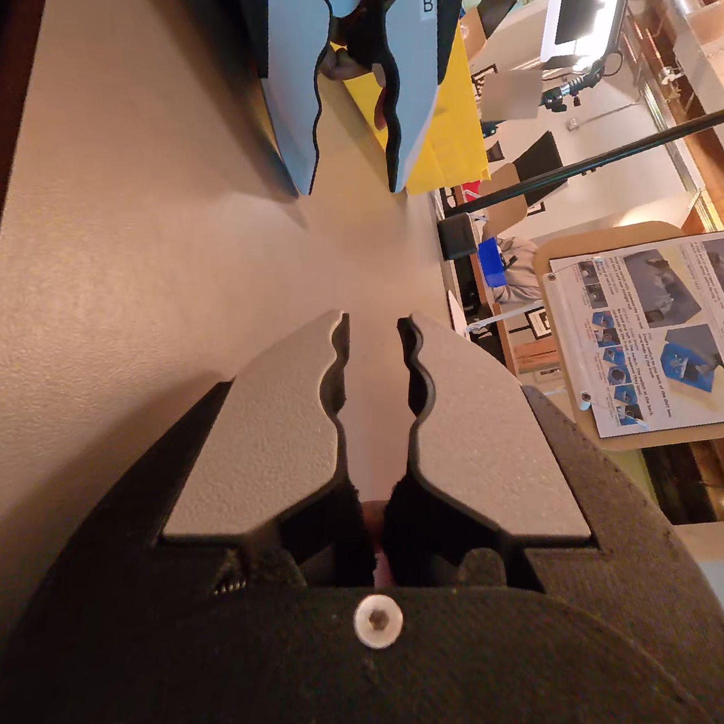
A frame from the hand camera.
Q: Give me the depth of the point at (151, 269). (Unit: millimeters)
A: 116
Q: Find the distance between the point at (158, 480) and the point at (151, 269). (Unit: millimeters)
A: 67
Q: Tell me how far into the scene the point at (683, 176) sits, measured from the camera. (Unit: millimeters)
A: 4238
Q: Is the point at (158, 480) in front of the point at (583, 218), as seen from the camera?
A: yes
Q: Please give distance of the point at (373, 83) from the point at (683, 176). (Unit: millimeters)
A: 5570
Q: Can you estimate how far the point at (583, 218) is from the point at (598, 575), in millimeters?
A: 5582
